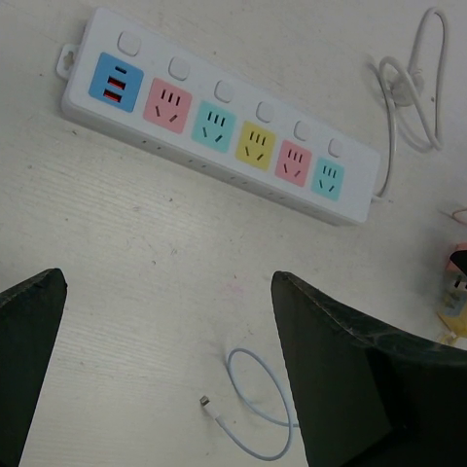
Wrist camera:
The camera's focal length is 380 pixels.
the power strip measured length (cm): 31
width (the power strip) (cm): 8
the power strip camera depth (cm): 28
